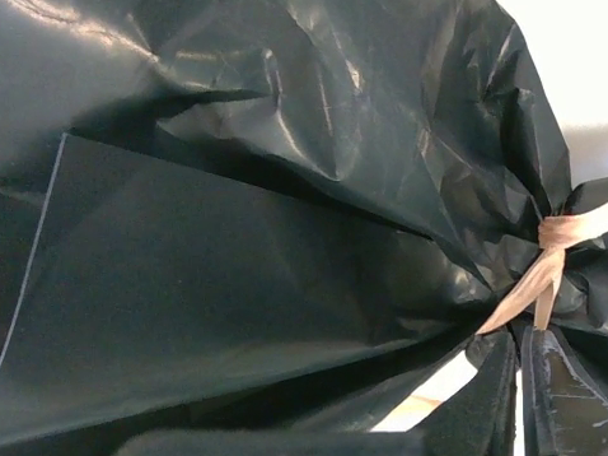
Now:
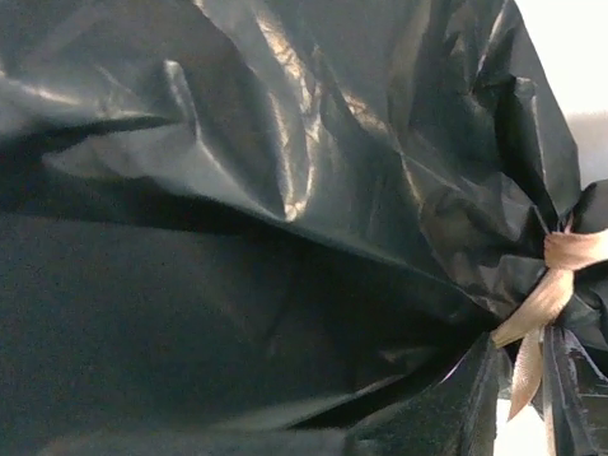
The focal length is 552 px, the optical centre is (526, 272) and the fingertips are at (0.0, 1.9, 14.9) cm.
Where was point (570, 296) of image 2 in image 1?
[561, 272]
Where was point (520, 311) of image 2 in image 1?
[517, 286]
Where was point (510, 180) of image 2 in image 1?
[512, 173]
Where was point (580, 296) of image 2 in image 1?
[570, 279]
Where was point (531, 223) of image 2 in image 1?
[527, 212]
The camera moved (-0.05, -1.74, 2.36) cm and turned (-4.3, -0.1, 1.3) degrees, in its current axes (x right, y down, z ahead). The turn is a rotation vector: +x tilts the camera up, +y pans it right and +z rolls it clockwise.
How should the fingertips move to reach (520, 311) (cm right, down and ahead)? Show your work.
Match in image 1: (517, 286)
Lens distortion: small
With the camera's turn undone = (517, 286) rotated by (4.3, 0.1, -1.3) degrees = (518, 245)
Shift in y = 245 - 311 = -66 px
Pixels from centre = 245 - 272 = -27 px
Depth = (focal length * move down - pixels from centre * move ahead) / shift = (552 * (-1.74) - (-27) * 2.36) / (-66) = (-960.48 - (-63.72)) / (-66) = -896.76 / (-66) = 13.6 cm
Right of the camera = (x - centre x) * depth / focal length = (520 - 526) * 13.6 / 552 = -0.1 cm
Down from the camera = (y - centre y) * depth / focal length = (311 - 272) * 13.6 / 552 = 1.0 cm
Offset = (right, down, depth) - fingertips = (-0.1, 1.0, 13.6) - (0.0, 1.9, 14.9) = (-0.1, -0.9, -1.3) cm
Would closing now pinch that exact spot? maybe
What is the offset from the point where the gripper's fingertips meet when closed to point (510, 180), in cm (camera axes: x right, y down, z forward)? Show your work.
Match in image 1: (512, 173)
Lens distortion: small
With the camera's turn undone = (512, 173) rotated by (4.3, 0.1, -1.3) degrees = (510, 130)
Shift in y = 130 - 180 = -50 px
Pixels from centre = 130 - 272 = -142 px
Depth = (focal length * move down - pixels from centre * move ahead) / shift = (552 * (-1.74) - (-142) * 2.36) / (-50) = (-960.48 - (-335.12)) / (-50) = -625.36 / (-50) = 12.5 cm
Right of the camera = (x - centre x) * depth / focal length = (510 - 526) * 12.5 / 552 = -0.4 cm
Down from the camera = (y - centre y) * depth / focal length = (180 - 272) * 12.5 / 552 = -2.1 cm
Offset = (right, down, depth) - fingertips = (-0.4, -2.1, 12.5) - (0.0, 1.9, 14.9) = (-0.4, -4.0, -2.4) cm
Would closing now pinch that exact spot? no
